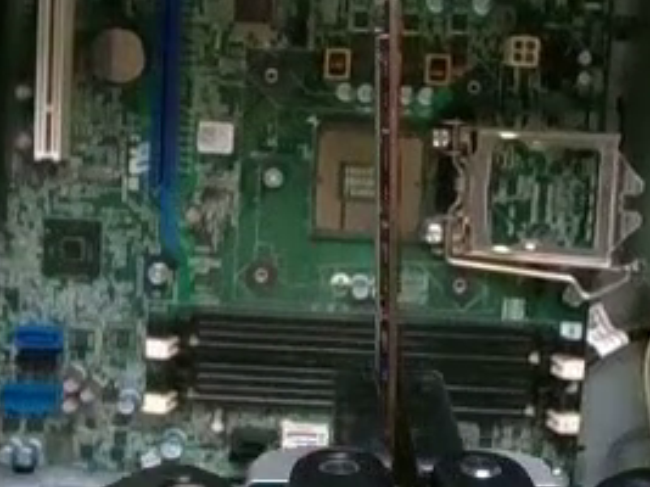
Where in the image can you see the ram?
(388, 171)

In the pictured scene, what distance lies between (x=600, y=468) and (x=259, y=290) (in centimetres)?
15.4

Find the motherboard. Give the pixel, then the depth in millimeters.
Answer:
(244,49), 352 millimeters

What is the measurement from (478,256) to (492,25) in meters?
0.086

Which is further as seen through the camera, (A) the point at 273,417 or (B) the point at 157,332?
(A) the point at 273,417

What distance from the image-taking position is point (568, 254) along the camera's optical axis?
34.4 cm

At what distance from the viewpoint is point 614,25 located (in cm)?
35.6

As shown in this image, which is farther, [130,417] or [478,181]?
[130,417]

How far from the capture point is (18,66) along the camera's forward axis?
1.133 ft

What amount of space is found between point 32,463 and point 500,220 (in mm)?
203

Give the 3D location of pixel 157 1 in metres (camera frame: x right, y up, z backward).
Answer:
(-0.061, 0.088, -0.343)

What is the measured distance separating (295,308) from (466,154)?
0.283 ft

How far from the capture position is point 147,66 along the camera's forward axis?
1.150 feet

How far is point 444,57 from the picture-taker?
345 mm

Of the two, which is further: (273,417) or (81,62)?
(273,417)

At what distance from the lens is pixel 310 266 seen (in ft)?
1.203

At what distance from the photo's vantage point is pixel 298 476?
12.2cm

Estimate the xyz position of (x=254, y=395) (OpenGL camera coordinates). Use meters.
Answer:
(-0.027, -0.057, -0.371)

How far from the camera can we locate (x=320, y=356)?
36.8 centimetres
